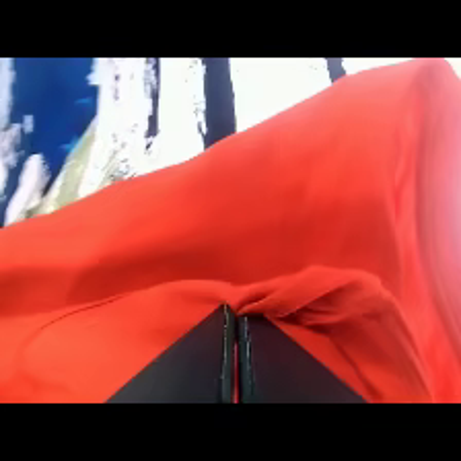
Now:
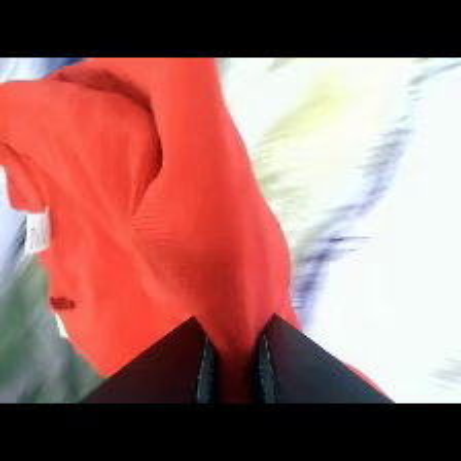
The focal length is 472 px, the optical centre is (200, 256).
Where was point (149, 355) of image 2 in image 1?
on the gripper
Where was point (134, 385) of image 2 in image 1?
on the gripper
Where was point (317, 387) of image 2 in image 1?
on the gripper
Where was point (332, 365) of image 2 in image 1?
on the gripper
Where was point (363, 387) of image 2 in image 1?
on the gripper
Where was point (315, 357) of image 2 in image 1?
on the gripper
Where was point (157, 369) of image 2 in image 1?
on the gripper
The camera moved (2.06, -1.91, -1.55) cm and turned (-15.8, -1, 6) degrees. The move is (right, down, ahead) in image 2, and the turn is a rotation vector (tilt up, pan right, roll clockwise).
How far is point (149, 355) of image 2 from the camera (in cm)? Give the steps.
Match in image 1: it moves with the camera, so can't triangulate
Depth ≈ 12.6 cm
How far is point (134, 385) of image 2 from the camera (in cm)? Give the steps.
Match in image 1: it moves with the camera, so can't triangulate
Depth ≈ 10.9 cm
